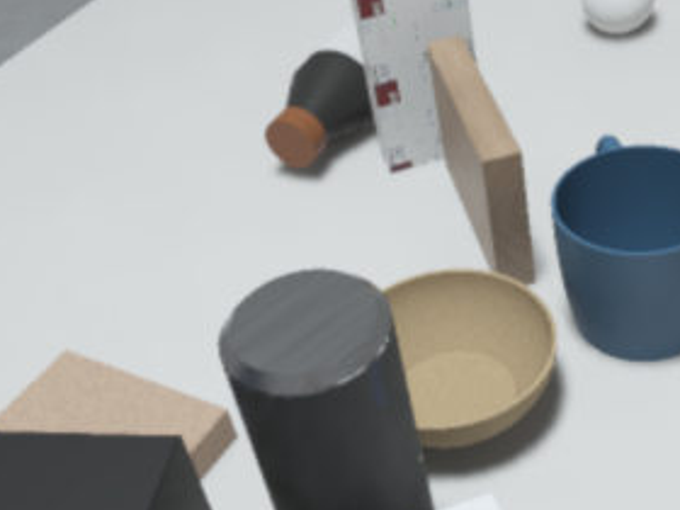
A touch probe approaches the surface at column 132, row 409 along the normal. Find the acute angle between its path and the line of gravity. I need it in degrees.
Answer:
0 degrees
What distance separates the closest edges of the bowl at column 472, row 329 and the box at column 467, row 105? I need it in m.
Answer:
0.02m
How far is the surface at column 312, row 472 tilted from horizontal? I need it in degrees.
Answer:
90 degrees
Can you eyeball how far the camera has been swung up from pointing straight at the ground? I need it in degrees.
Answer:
51 degrees
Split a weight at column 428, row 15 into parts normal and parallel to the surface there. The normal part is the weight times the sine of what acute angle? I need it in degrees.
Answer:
0 degrees
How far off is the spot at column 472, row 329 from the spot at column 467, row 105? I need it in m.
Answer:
0.10m
